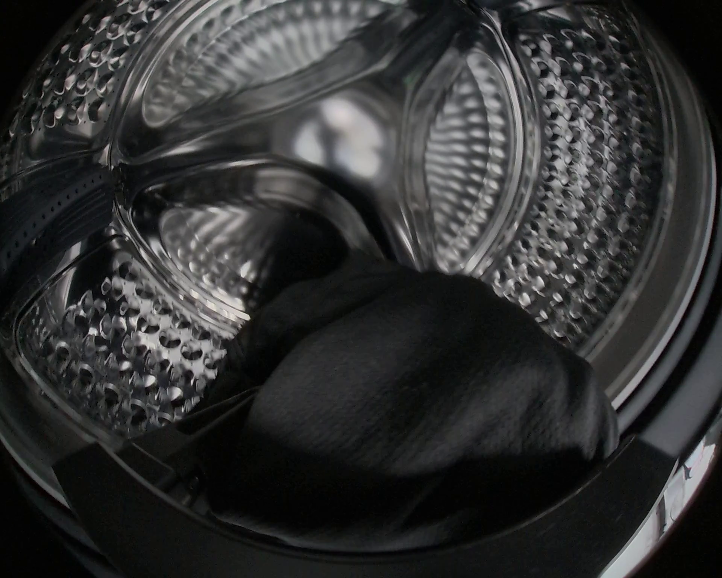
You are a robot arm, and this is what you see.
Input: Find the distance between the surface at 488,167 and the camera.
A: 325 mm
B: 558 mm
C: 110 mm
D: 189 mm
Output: D
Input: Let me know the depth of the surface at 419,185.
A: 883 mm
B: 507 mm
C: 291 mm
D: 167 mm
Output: D
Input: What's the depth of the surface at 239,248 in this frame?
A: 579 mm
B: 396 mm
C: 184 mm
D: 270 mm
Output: C
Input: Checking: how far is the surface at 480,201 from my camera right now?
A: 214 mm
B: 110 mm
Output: A
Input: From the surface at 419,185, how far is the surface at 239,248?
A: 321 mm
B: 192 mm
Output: B
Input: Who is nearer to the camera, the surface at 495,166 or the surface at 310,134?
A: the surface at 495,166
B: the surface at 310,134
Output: B
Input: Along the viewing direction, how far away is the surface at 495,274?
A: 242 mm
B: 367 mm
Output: A
